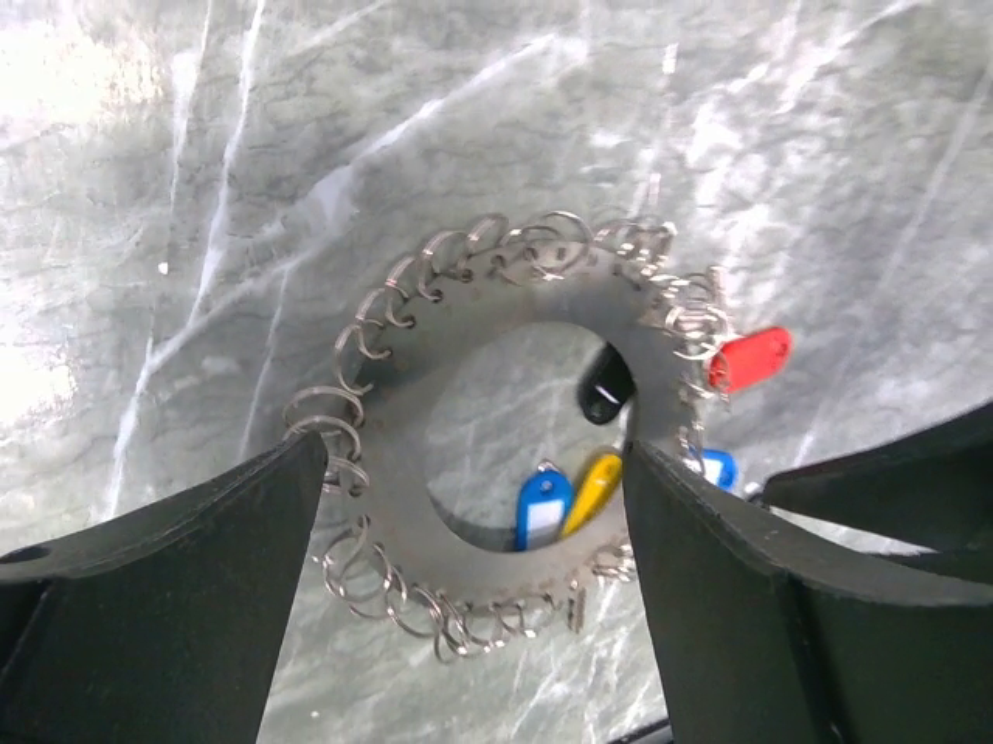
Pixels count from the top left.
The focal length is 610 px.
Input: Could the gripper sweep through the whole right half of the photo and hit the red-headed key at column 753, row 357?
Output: yes
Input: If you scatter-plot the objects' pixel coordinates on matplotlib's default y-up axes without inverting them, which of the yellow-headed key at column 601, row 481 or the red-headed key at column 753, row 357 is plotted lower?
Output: the red-headed key
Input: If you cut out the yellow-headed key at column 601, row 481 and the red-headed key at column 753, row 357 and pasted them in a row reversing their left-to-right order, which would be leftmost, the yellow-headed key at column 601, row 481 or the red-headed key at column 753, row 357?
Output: the red-headed key
